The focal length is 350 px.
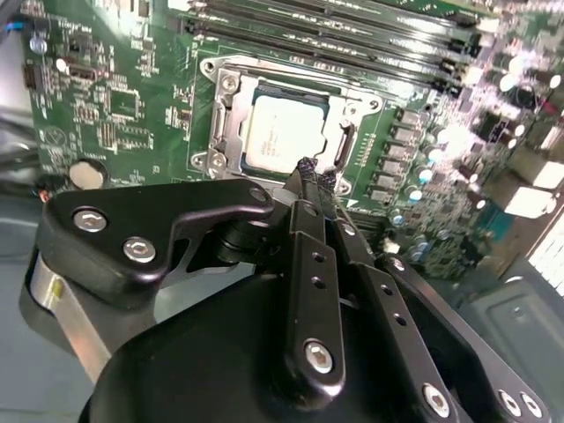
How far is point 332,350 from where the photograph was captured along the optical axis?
0.214 ft

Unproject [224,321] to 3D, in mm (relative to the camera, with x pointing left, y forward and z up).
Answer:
(11, 70, -22)

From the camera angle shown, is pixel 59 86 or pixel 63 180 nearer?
pixel 59 86

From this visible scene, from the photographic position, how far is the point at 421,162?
8.60 inches

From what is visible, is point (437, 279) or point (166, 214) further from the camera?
point (437, 279)

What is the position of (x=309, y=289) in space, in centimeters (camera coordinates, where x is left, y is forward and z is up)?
(-0.7, 7.8, -1.8)

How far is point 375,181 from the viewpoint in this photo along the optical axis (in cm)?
22.1

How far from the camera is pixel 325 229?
124 millimetres

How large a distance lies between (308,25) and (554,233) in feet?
0.596

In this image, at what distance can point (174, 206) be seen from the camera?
0.089m

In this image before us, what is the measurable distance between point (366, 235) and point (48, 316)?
201mm

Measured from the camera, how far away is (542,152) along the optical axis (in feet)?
0.653

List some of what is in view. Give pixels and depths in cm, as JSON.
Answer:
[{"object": "cpu cover", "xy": [220, 120], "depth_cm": 19.6}]

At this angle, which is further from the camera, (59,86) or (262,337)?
(59,86)

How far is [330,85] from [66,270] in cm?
16.2

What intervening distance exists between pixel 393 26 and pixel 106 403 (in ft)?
0.634

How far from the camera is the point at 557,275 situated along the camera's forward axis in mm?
195

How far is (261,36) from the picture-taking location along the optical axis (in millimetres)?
177
